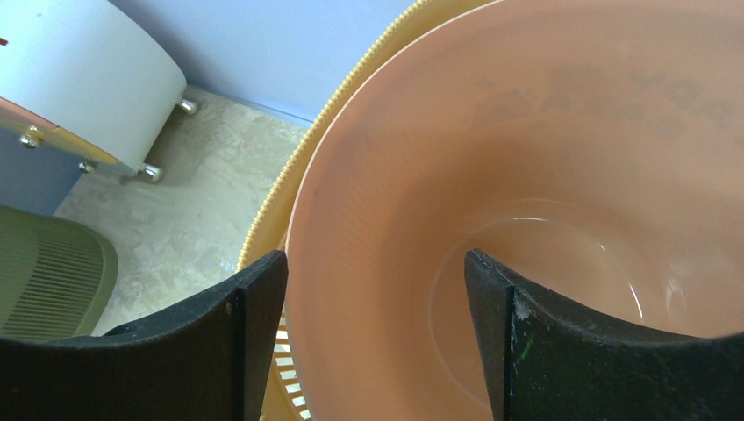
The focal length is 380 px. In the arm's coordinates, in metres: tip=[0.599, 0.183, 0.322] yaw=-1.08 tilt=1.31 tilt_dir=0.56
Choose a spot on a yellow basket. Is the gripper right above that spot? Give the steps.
Yellow basket: at (259, 237)
Spot straight below the gripper: (445, 334)
Gap right in the image ≈ -0.051 m
Gap up in the image ≈ 0.011 m
Image right, in the arm's axes = (cos(yaw), sin(yaw)) = (cos(-1.08), sin(-1.08)) = (0.471, -0.882)
Image up, in the arm's axes = (-sin(yaw), cos(yaw)) = (0.882, 0.471)
Move = gap right × image right + gap up × image up = -0.051 × (0.471, -0.882) + 0.011 × (0.882, 0.471) = (-0.014, 0.050) m
New position = tip + move = (0.599, 0.183) + (-0.014, 0.050) = (0.585, 0.233) m
Length of the move = √((-0.014)² + 0.050²) = 0.052 m
Lined up (within 0.02 m)? 0.052 ≥ 0.02, so no
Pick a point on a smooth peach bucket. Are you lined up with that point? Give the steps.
Smooth peach bucket: at (535, 142)
Spot straight below the gripper: (445, 334)
Gap right in the image ≈ 0.080 m
Gap up in the image ≈ 0.083 m
Image right, in the arm's axes = (cos(yaw), sin(yaw)) = (cos(-1.08), sin(-1.08)) = (0.471, -0.882)
Image up, in the arm's axes = (-sin(yaw), cos(yaw)) = (0.882, 0.471)
Move = gap right × image right + gap up × image up = 0.080 × (0.471, -0.882) + 0.083 × (0.882, 0.471) = (0.111, -0.031) m
New position = tip + move = (0.599, 0.183) + (0.111, -0.031) = (0.710, 0.152) m
Length of the move = √(0.111² + (-0.031)²) = 0.115 m
Lined up (within 0.02 m)? 0.115 ≥ 0.02, so no
